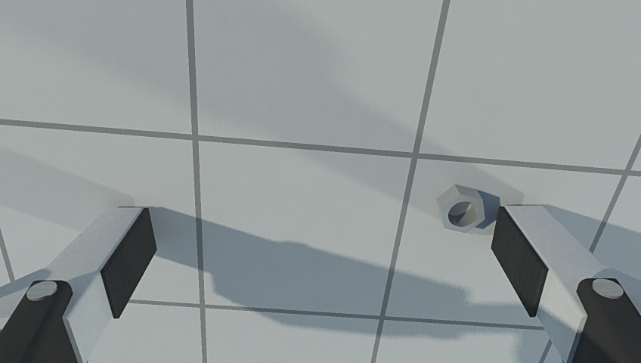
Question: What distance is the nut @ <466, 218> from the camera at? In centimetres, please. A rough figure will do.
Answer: Roughly 11 cm

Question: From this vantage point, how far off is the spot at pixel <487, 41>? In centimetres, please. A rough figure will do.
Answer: Roughly 9 cm

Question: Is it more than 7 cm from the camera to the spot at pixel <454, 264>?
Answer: Yes

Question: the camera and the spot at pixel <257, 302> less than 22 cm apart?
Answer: Yes

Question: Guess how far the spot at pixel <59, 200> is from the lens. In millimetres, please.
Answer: Roughly 110 mm

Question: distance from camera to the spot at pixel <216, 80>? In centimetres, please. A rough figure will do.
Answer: Roughly 10 cm

